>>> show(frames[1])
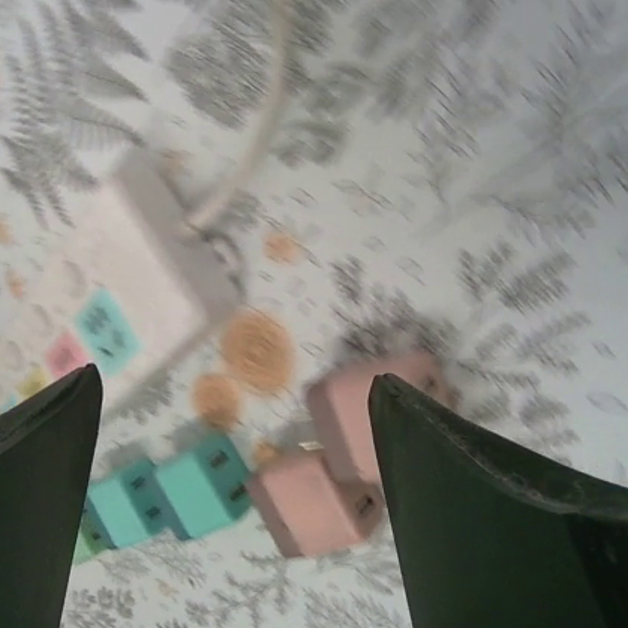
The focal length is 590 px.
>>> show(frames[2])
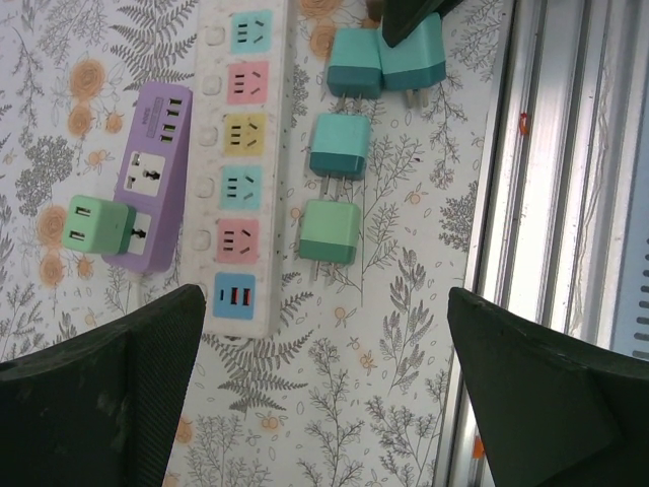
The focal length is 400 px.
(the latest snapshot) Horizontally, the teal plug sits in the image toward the left.
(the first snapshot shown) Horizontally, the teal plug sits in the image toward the left.
